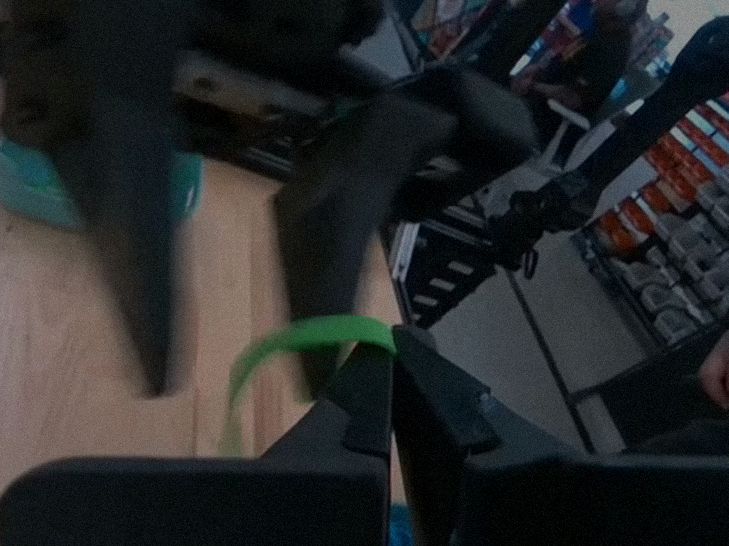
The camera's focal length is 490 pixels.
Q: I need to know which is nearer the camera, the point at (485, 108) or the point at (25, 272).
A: the point at (485, 108)
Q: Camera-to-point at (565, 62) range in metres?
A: ~2.825 m
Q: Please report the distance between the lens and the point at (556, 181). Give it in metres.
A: ~0.740 m
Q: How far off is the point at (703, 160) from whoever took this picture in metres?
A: ~3.220 m
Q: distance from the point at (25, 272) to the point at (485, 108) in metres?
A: ~0.353 m
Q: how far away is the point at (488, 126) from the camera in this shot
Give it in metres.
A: ~0.147 m
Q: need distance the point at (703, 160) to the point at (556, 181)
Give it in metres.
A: ~3.166 m
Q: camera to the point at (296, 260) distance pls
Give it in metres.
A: ~0.136 m
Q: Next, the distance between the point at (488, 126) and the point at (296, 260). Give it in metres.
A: ~0.069 m
